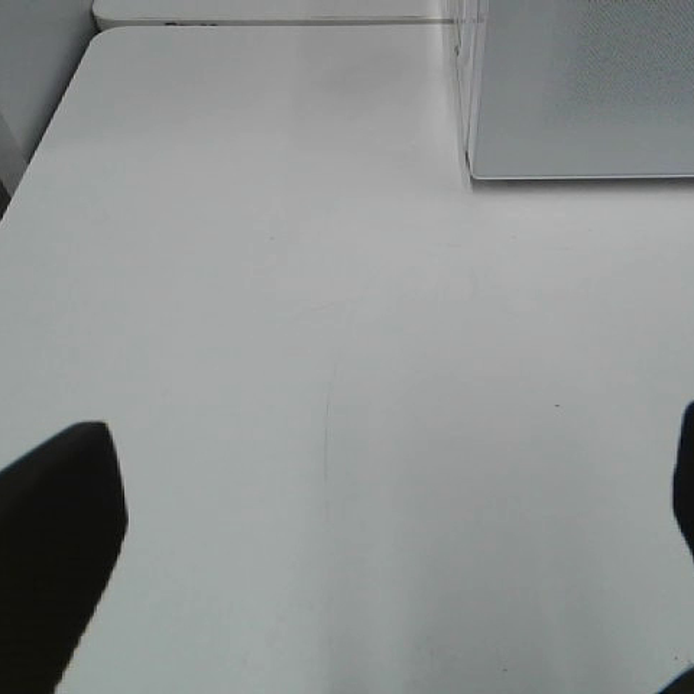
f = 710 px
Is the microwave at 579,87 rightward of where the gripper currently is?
Yes
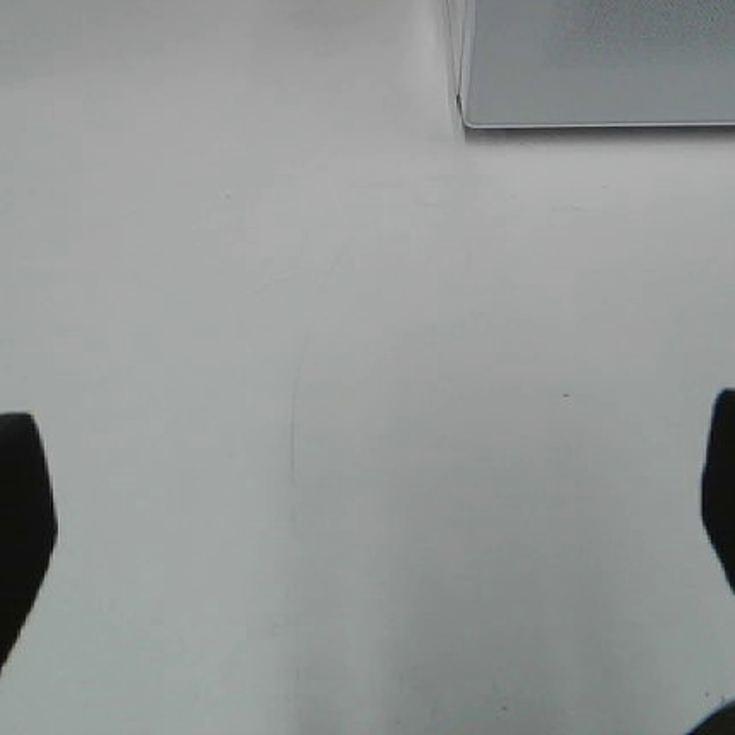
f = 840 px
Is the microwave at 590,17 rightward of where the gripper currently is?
Yes
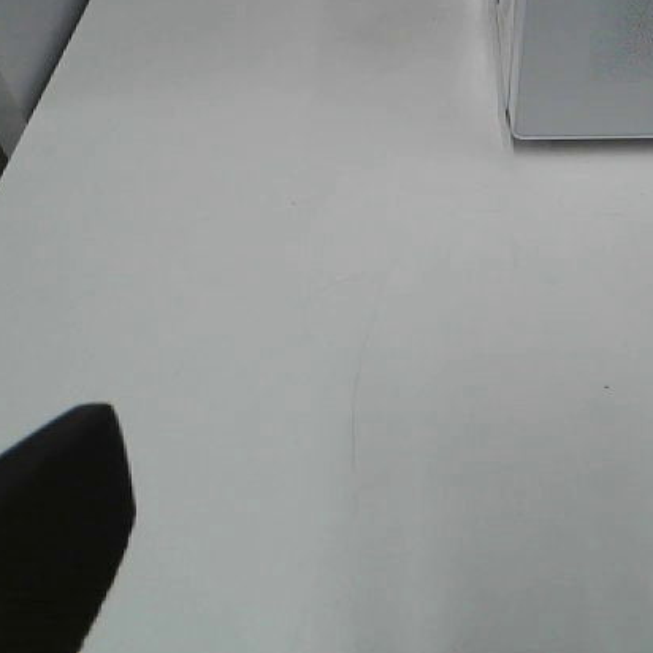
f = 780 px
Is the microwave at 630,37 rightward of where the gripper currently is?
Yes
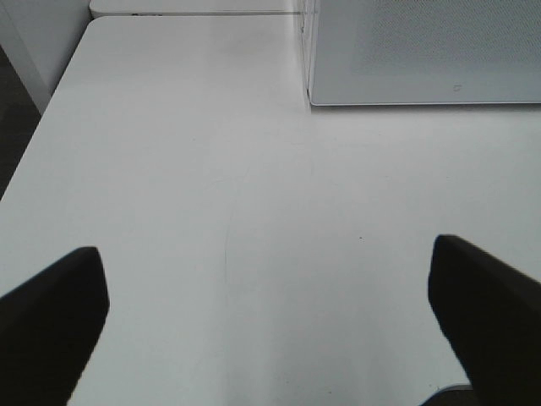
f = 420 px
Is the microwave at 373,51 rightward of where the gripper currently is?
Yes
